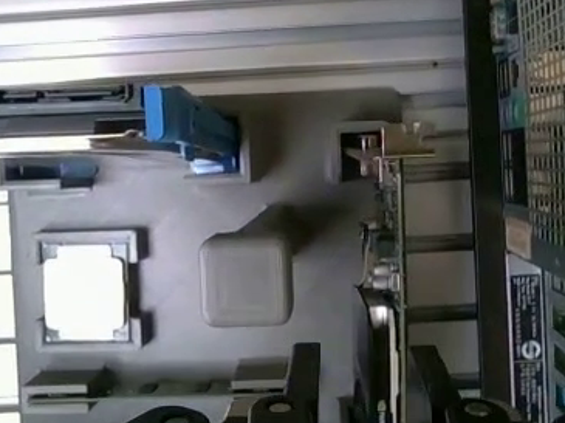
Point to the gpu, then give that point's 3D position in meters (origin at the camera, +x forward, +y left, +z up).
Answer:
[381, 332], at (0.259, -0.042, -0.051)

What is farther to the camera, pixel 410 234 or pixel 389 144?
pixel 410 234

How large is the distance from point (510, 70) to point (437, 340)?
151 mm

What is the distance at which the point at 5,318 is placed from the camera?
1.162 ft

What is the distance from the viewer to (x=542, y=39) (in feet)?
0.797

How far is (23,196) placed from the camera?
344 millimetres

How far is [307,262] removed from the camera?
33.8 cm

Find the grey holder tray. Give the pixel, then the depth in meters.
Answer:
(288, 192), 0.336 meters

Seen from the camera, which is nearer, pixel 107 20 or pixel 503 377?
pixel 503 377

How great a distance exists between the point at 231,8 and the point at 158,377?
20.8 cm

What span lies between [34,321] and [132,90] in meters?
0.205

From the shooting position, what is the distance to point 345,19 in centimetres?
33.0

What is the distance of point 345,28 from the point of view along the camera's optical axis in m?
0.331

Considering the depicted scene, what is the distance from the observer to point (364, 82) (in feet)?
1.088

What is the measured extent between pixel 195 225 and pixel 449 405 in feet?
0.787

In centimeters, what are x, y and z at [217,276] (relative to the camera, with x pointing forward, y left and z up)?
(19.8, 2.1, -2.1)

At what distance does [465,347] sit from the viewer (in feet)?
1.098

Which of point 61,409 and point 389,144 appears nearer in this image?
point 389,144

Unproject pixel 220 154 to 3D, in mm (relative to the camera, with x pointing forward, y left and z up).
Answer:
(273, 27, 26)
